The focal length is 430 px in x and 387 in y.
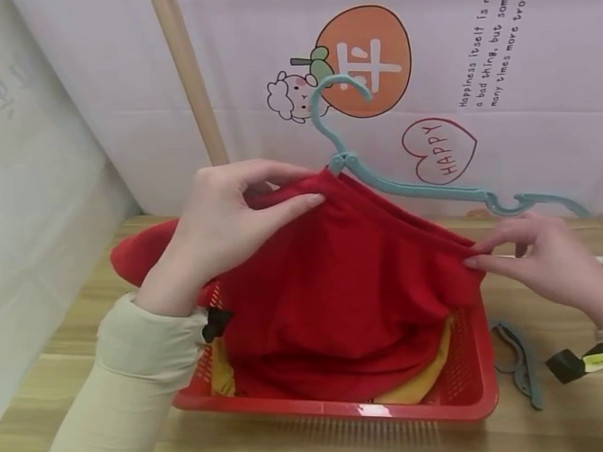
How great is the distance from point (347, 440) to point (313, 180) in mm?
351

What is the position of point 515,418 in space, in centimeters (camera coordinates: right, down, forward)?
(25.2, 25.2, 48.6)

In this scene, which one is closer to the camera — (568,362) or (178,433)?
(568,362)

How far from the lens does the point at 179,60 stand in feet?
1.442

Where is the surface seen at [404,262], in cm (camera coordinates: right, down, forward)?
(10.2, 4.0, 41.4)

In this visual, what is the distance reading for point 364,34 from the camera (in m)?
0.512

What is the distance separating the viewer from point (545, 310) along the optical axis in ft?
2.019

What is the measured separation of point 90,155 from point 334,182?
51.8 centimetres

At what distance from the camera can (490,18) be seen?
0.478m

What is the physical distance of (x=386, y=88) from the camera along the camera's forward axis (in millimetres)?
565

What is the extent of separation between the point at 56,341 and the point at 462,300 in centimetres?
56.9

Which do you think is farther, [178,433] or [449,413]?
[178,433]

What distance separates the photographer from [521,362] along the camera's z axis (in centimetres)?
52.8

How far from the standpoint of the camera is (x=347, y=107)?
0.596 metres

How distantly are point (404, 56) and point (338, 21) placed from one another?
0.094 meters

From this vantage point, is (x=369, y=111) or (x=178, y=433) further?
(x=369, y=111)

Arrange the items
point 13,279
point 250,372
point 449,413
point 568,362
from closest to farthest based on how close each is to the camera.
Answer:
1. point 568,362
2. point 449,413
3. point 250,372
4. point 13,279

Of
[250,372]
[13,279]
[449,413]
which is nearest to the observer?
[449,413]

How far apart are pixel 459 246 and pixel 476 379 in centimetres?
15.9

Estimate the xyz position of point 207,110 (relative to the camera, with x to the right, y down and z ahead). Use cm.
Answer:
(-10.6, -14.8, 49.9)

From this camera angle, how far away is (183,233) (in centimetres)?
33.6

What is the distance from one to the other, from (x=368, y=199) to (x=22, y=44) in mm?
522

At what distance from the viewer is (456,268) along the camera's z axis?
0.428 meters
